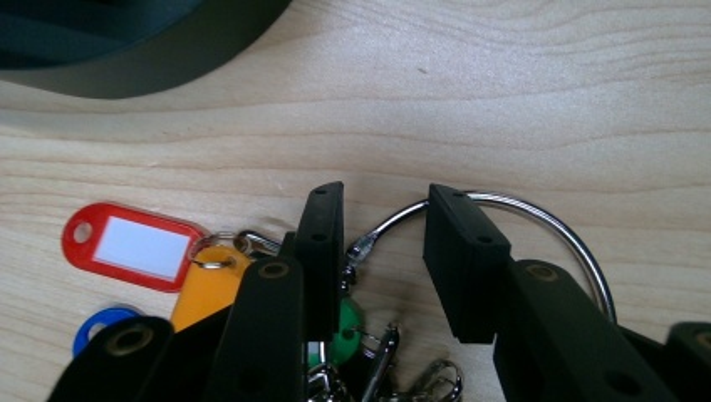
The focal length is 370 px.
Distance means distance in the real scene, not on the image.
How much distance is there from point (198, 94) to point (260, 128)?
23 mm

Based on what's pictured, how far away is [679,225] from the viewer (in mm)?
106

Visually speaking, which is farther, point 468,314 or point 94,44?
point 94,44

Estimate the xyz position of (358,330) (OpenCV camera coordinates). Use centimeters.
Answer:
(0.1, 3.9, 11.0)

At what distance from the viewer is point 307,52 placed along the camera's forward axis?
111 millimetres

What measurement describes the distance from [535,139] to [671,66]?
0.043m

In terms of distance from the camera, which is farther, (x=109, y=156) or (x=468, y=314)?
(x=109, y=156)

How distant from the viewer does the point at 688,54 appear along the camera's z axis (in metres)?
0.104

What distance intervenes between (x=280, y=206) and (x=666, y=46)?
4.82 inches

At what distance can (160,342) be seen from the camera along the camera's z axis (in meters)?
0.055

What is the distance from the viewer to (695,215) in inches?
4.17

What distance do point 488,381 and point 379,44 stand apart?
0.109m

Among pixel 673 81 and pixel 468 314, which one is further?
pixel 673 81

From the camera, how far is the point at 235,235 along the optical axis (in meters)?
0.109

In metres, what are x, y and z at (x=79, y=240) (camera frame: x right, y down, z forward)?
(-0.088, 0.013, 0.115)

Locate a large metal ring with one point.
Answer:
(544, 218)

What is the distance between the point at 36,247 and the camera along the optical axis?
121mm

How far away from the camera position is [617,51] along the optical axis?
0.345 ft
